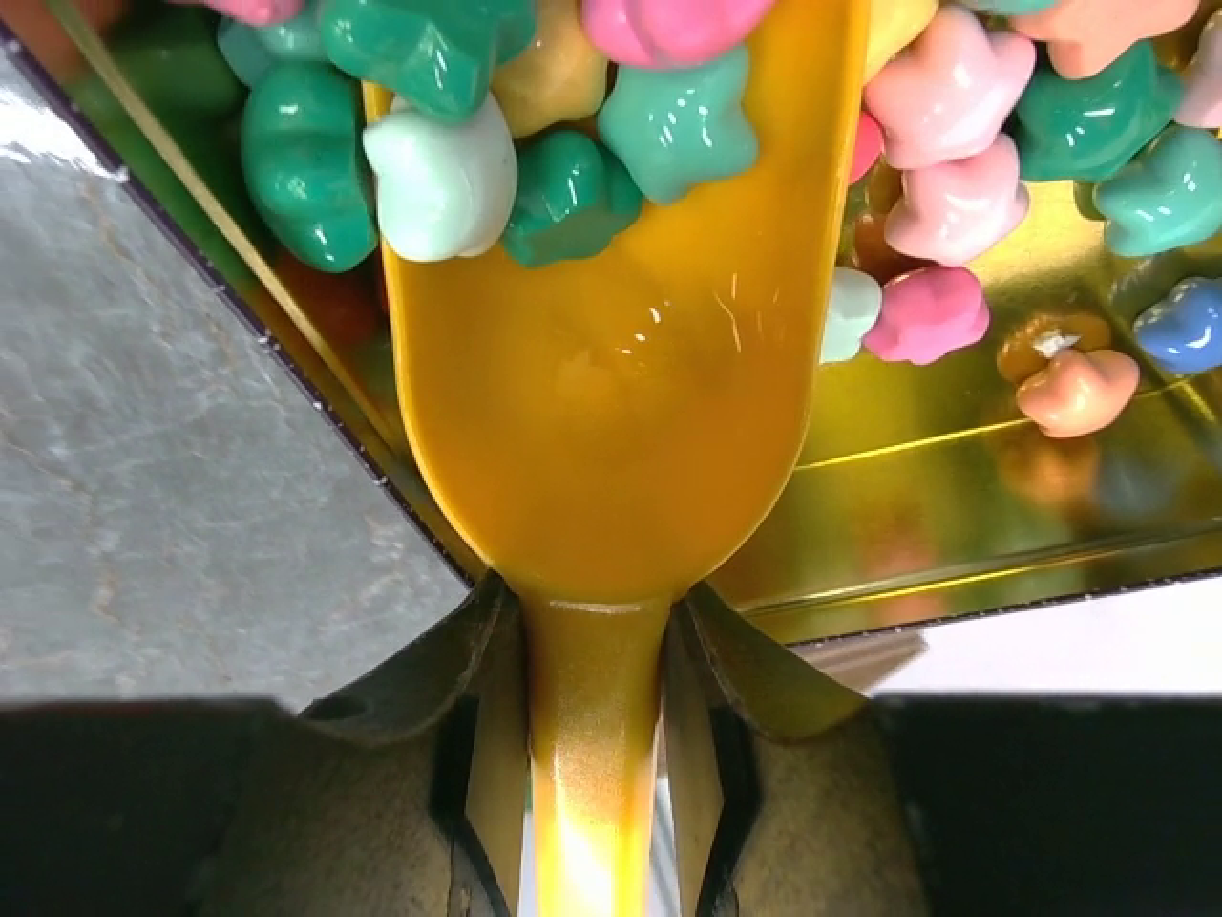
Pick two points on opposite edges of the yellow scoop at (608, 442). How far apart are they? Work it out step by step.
Physical size ≈ 5.8 cm
Edges: (402, 407), (788, 473)
Size in pixels = sqrt((788 - 402)^2 + (473 - 407)^2) = 392 px
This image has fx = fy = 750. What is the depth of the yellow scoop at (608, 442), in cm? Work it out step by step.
Distance = focal length * physical size / size in pixels = 750 * 5.8 / 392 = 11.1 cm
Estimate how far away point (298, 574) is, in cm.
25.1
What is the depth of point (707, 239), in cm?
11.5
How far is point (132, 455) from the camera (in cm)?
18.1
